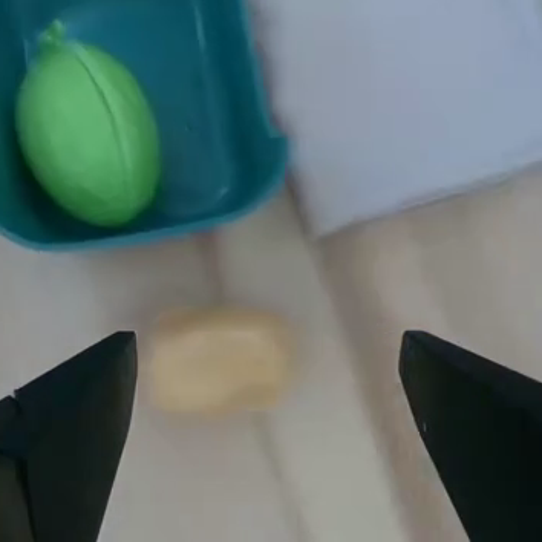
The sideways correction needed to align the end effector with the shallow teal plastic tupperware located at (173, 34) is 3.5cm to the left.
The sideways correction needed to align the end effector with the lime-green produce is 6.0cm to the left.
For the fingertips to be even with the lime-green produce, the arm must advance 8.5cm.
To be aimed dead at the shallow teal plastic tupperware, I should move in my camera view up.
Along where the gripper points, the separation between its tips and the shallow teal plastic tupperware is 15.0cm.
